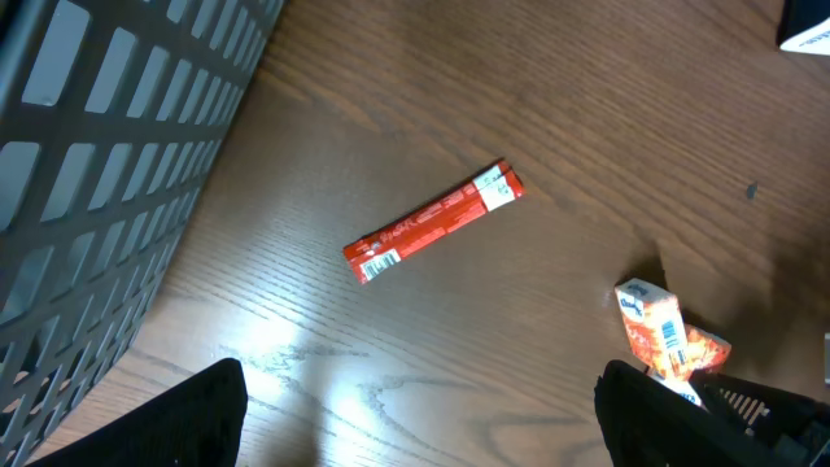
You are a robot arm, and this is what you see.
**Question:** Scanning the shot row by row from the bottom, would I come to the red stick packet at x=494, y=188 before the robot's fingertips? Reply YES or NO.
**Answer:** NO

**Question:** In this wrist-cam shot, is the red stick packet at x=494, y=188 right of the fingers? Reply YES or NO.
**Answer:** YES

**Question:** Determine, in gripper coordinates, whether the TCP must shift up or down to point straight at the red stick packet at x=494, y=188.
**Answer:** down

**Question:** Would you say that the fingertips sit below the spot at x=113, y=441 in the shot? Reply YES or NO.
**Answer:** NO

